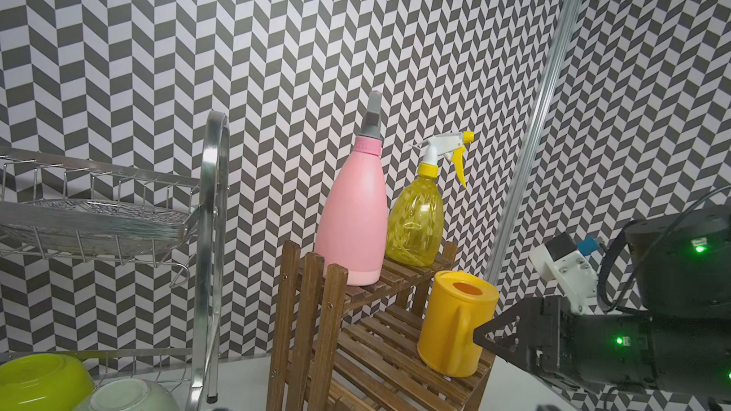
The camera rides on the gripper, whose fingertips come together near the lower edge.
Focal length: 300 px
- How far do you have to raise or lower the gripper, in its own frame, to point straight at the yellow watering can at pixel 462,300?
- down by 158 mm
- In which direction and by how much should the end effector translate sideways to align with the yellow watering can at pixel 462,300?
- right by 138 mm
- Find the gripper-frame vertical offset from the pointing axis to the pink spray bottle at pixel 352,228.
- down by 45 mm
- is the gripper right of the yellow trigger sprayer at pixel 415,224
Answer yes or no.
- no
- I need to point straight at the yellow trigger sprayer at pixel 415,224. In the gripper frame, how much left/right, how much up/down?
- right by 85 mm, down by 92 mm
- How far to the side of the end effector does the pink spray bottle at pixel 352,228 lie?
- left by 4 mm
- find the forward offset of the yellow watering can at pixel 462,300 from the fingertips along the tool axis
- 255 mm
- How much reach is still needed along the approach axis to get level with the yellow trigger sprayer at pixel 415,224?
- 337 mm
